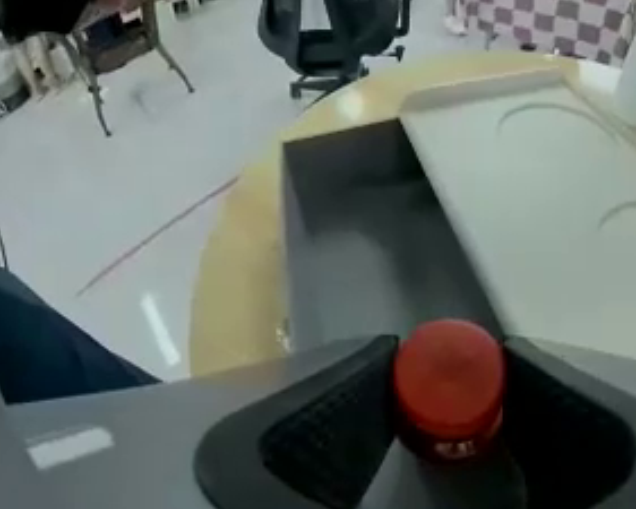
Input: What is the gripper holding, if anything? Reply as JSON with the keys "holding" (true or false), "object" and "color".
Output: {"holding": true, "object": "small round item, like a bottle or jar with a cap", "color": "red"}
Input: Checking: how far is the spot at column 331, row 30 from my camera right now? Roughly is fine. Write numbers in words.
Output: ninety-seven centimetres
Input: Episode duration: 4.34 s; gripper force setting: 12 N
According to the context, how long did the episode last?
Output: The episode lasted 4.34 s.
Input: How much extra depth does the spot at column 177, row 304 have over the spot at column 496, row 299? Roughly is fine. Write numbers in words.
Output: one hundred four centimetres
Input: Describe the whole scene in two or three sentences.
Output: A gripper with black fingers holds a small red item near a round, pale yellow table. On the table is a partly open box with a grey interior and a whitish cover. Behind it are a dark office chair, a shiny pale floor with a thin red line, and a checkered cloth.
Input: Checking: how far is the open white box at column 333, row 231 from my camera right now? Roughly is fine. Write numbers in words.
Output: twenty-five centimetres
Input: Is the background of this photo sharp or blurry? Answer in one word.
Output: Blurry
